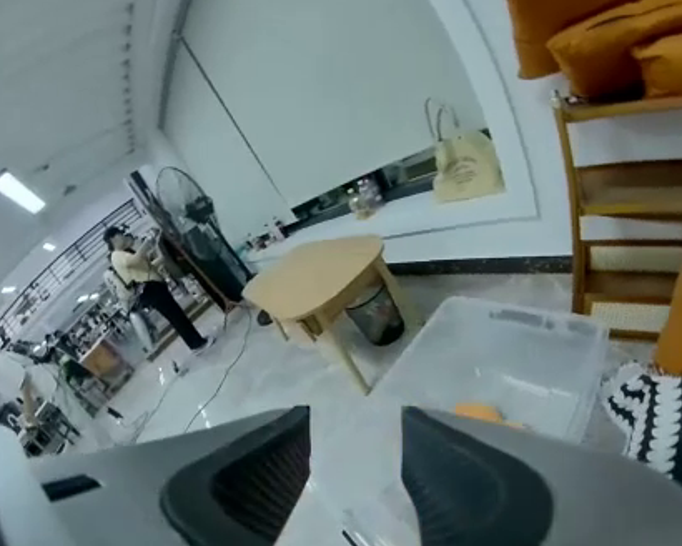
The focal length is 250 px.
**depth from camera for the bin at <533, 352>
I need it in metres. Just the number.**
0.516

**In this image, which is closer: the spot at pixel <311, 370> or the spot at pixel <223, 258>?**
spot at pixel <311, 370>

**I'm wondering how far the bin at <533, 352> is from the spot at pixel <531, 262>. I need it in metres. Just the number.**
0.559

